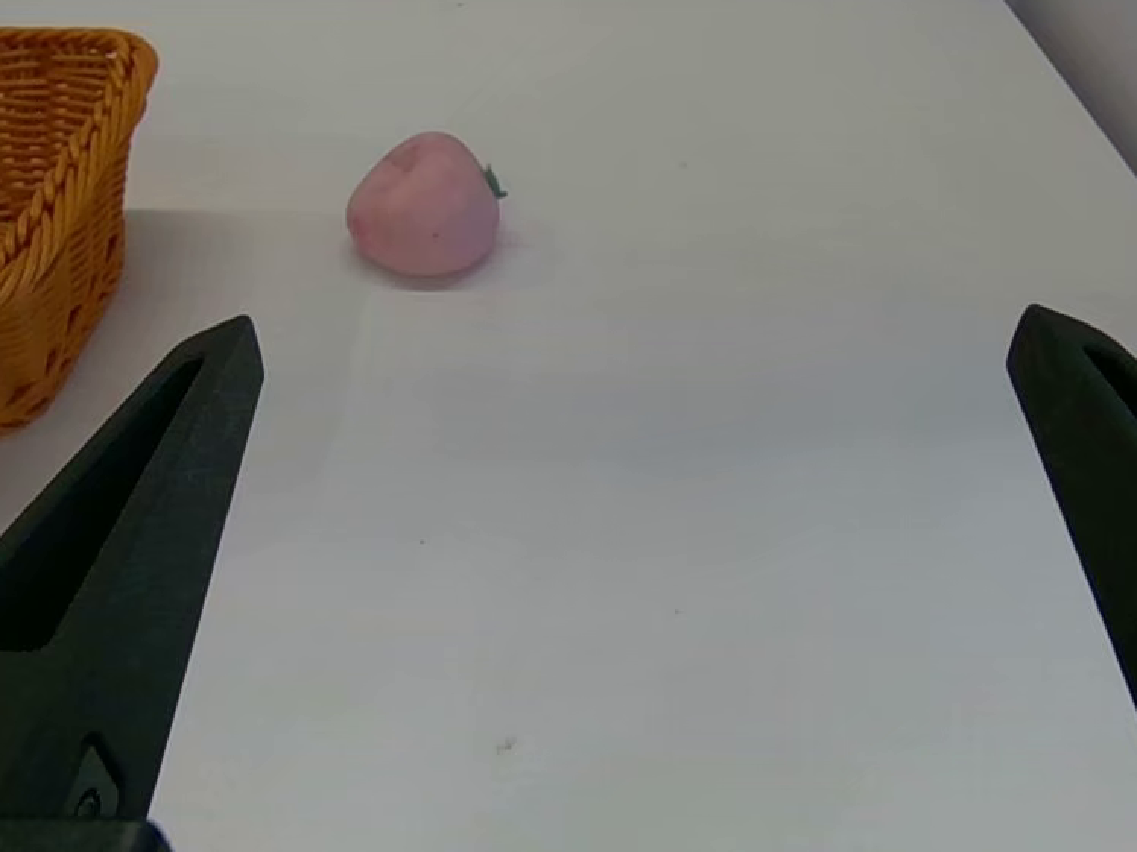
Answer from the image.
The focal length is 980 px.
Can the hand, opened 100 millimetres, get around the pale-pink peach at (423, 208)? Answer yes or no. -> Yes.
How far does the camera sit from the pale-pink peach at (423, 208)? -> 0.406 metres.
